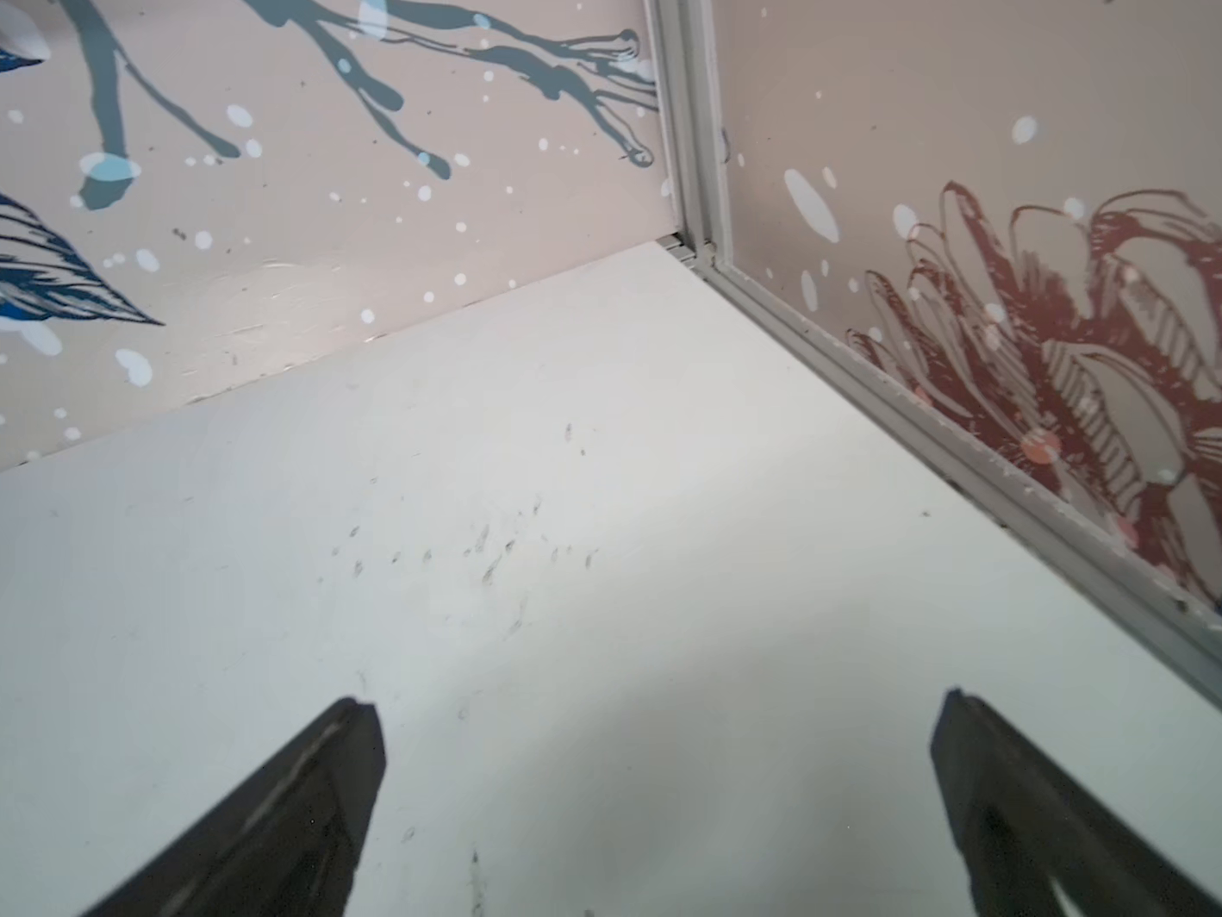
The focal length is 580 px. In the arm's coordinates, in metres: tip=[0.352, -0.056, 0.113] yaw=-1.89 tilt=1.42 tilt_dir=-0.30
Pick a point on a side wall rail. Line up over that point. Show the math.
Side wall rail: pixel (986, 457)
Where the gripper would land: below the picture
Gap right in the picture ~ 0.168 m
Gap up in the picture ~ 0.199 m
Picture right, in the arm's axes = (cos(yaw), sin(yaw)) = (cos(-1.89), sin(-1.89)) = (-0.314, -0.949)
Picture up, in the arm's axes = (-sin(yaw), cos(yaw)) = (0.949, -0.314)
Move = gap right * picture right + gap up * picture up = 0.168 * (-0.314, -0.949) + 0.199 * (0.949, -0.314) = (0.136, -0.222) m
Target = tip + move = (0.352, -0.056) + (0.136, -0.222) = (0.488, -0.278) m
Distance to move = sqrt(0.136**2 + (-0.222)**2) = 0.260 m
Lined up to begin with (within 0.02 m)? 0.260 >= 0.02, so no
